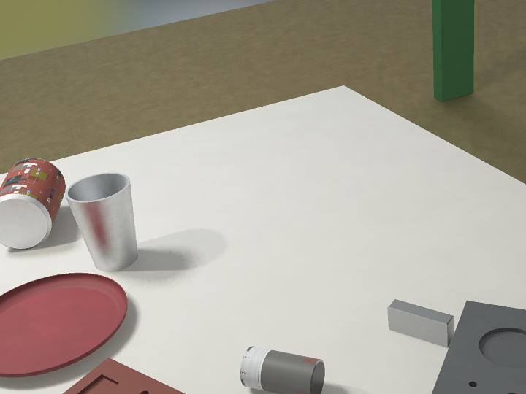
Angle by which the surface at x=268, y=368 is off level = 40 degrees
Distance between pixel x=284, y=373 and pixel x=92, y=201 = 29.0 centimeters
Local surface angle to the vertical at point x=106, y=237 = 7 degrees
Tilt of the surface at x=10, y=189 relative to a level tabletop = 4 degrees
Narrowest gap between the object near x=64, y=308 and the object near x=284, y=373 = 14.3 centimeters
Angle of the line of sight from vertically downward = 63 degrees
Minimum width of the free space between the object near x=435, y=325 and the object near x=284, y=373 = 8.4 centimeters
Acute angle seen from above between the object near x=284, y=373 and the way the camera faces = 62 degrees
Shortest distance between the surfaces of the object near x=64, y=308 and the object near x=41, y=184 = 9.0 centimeters
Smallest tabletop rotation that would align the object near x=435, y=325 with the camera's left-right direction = 36 degrees
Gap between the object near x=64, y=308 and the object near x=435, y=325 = 24.6 centimeters
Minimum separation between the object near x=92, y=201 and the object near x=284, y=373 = 23.4 centimeters
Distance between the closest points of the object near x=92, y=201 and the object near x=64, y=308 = 2.3 centimeters
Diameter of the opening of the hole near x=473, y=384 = 0.6 centimeters
